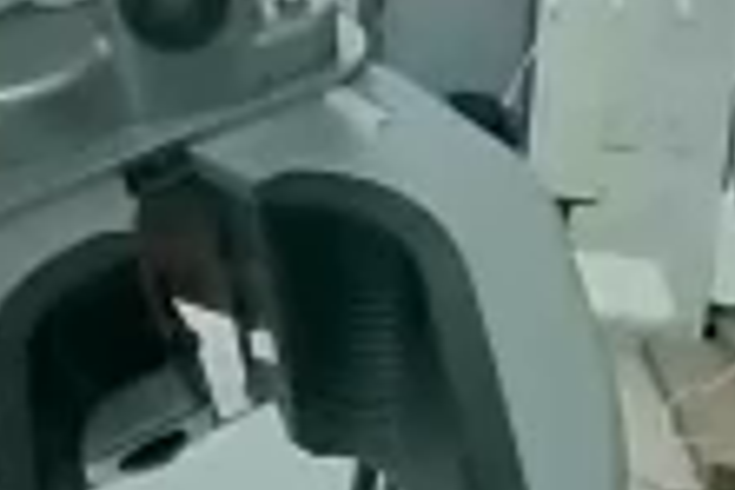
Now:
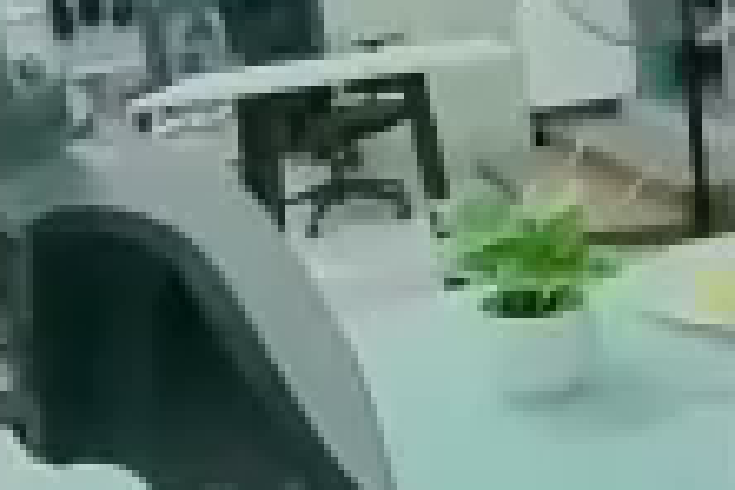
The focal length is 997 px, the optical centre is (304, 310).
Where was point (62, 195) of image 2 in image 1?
moved
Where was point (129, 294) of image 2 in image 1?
moved
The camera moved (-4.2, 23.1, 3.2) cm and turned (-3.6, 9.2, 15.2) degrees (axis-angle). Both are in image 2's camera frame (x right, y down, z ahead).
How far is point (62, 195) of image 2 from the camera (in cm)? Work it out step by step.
Match in image 1: it moved, so can't triangulate
Depth ≈ 19.1 cm
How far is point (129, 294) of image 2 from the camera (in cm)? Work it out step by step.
Match in image 1: it moved, so can't triangulate
Depth ≈ 20.2 cm
